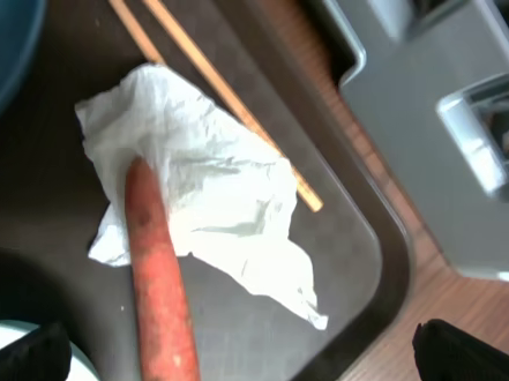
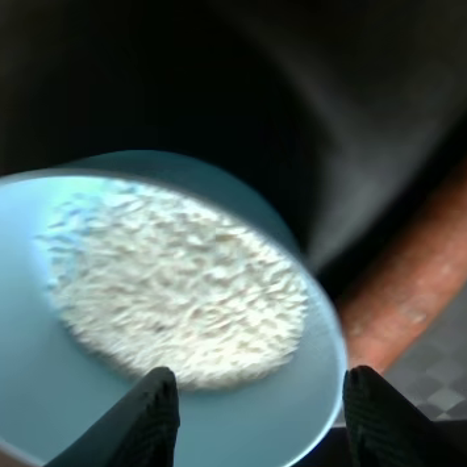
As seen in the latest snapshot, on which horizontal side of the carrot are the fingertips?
Left
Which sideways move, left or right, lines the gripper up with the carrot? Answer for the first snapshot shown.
Left
